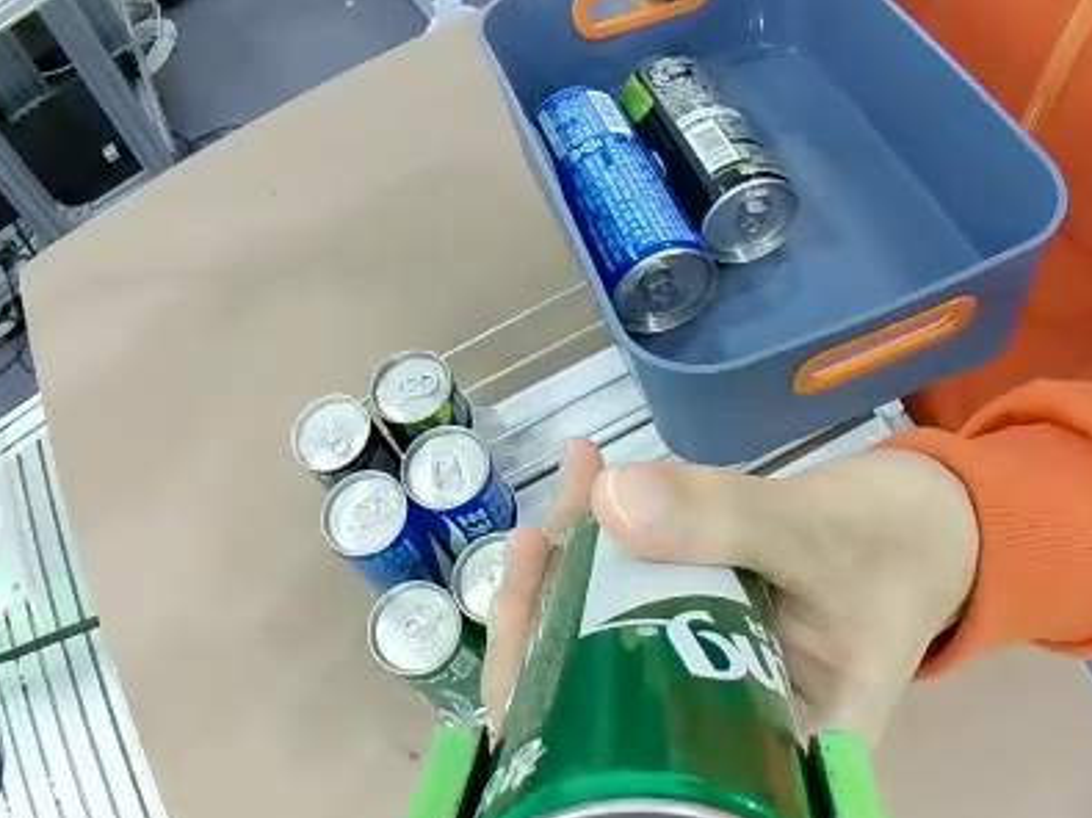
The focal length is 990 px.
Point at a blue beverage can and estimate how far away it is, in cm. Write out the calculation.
Position in the image: (374, 526)
Opposite edges: (332, 547), (421, 518)
Size in the image = √((421 - 332)² + (547 - 518)²) = 94 px
Actual size ≈ 5.4 cm
Depth = focal length × actual size / size in the image = 990 × 5.4 / 94 = 56.9 cm
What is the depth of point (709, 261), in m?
0.43
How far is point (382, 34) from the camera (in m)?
2.14
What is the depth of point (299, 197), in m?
0.83
